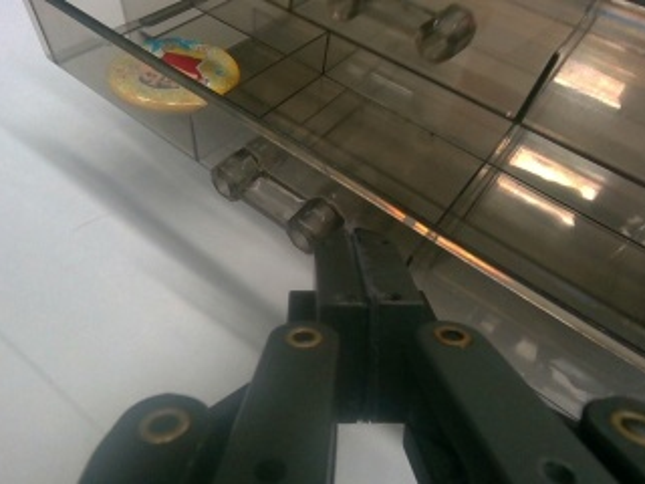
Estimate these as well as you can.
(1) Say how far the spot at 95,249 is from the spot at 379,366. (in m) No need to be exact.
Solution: 0.12 m
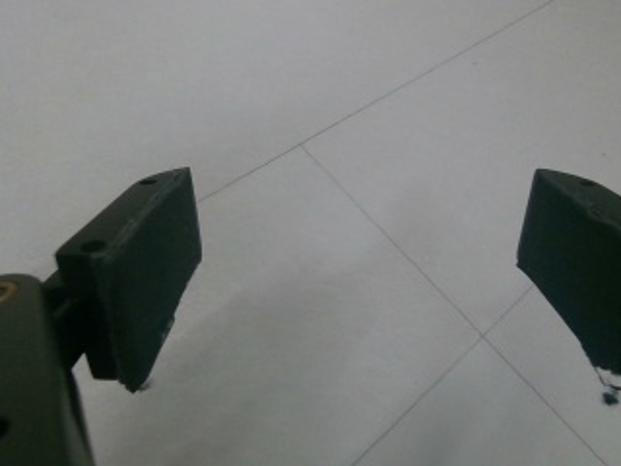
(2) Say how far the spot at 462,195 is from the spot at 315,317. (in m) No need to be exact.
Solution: 0.07 m
